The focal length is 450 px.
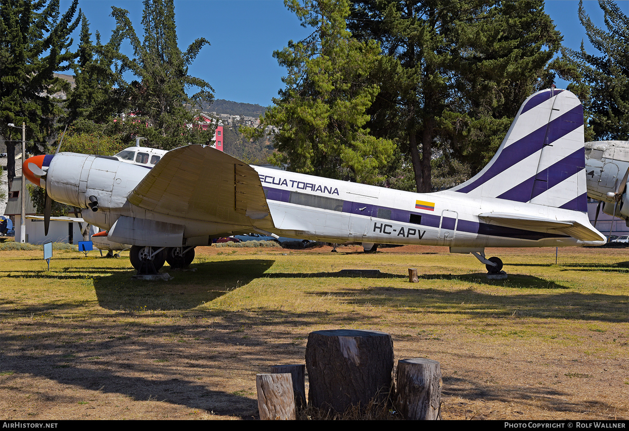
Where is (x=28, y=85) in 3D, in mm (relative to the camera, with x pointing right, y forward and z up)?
(-34832, 55125, 15770)

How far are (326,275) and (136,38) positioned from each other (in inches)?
1823

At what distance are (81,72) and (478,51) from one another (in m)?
50.6

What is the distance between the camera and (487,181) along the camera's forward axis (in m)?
15.5

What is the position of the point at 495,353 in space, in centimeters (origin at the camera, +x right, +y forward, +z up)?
(277, 693, -211)

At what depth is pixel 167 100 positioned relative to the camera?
50406 mm

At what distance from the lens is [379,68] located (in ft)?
113

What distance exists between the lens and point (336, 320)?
921cm

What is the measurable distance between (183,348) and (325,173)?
27970mm

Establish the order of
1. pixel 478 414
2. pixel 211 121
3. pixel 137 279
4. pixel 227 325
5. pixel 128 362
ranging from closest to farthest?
pixel 478 414
pixel 128 362
pixel 227 325
pixel 137 279
pixel 211 121

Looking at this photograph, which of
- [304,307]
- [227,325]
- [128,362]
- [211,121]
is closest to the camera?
[128,362]

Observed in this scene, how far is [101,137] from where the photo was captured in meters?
44.7

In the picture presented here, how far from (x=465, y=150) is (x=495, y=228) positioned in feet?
70.3

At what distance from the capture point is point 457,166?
44.2 meters

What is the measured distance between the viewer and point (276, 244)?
4012 cm

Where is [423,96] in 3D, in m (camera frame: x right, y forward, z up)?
(8.98, 37.38, 9.79)

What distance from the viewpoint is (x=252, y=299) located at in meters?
11.8

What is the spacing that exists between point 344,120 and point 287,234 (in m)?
20.1

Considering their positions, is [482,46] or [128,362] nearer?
[128,362]

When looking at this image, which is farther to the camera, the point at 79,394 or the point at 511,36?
the point at 511,36

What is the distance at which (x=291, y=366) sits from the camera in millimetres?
4453

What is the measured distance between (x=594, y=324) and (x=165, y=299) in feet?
31.8

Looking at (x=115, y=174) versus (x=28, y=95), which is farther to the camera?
(x=28, y=95)
